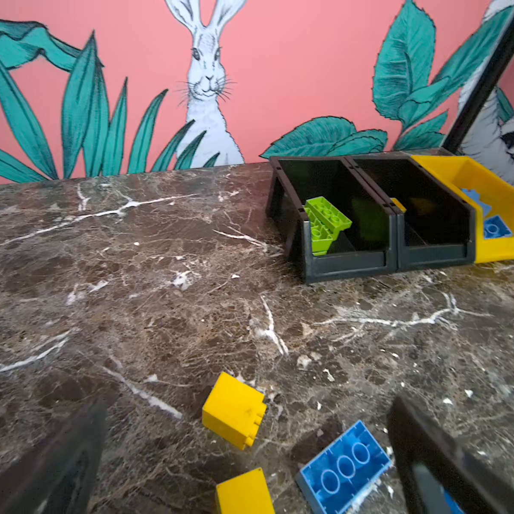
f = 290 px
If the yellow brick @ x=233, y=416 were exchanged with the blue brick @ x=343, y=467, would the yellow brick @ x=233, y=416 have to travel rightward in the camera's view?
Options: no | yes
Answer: yes
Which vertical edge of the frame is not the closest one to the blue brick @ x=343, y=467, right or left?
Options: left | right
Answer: left
